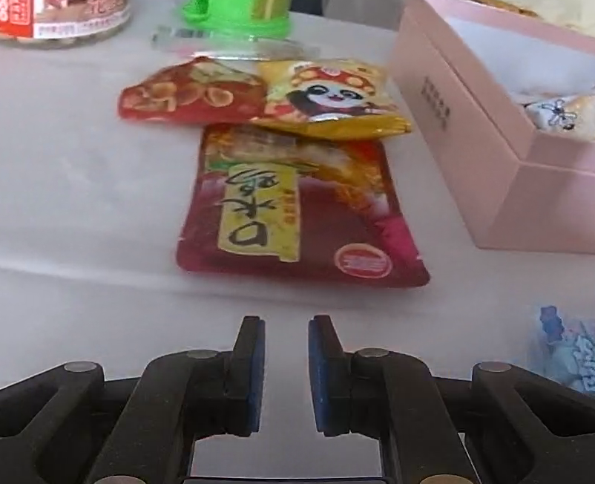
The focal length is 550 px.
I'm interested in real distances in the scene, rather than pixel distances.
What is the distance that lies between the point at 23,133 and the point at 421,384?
241 millimetres

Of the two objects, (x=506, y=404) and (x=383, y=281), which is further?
(x=383, y=281)

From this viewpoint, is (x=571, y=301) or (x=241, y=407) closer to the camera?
(x=241, y=407)

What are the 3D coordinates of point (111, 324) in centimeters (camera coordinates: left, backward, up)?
(6.4, -18.5, -2.9)

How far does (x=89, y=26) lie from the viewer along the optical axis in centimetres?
33.3

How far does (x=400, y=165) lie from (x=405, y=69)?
10.1 cm

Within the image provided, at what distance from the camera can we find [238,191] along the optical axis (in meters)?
0.233

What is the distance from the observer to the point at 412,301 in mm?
225

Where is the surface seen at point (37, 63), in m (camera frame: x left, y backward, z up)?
(0.164, -0.310, 0.110)

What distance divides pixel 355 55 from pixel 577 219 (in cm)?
22.9

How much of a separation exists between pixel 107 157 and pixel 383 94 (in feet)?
0.501

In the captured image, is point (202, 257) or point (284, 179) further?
point (284, 179)

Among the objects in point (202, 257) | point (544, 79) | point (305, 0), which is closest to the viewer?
point (202, 257)

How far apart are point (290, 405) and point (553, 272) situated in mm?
156

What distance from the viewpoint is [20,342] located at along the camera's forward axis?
0.170 m

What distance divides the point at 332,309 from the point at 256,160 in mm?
84

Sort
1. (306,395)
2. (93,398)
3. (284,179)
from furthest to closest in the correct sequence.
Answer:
(284,179)
(306,395)
(93,398)

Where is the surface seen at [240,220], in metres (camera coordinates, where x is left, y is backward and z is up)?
(0.022, -0.217, 0.008)

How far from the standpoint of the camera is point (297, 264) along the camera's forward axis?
0.208 m

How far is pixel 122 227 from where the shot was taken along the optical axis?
22.2 centimetres

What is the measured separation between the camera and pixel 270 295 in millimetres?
212

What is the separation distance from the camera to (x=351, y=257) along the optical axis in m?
0.215

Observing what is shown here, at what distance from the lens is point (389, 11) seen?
1009 mm
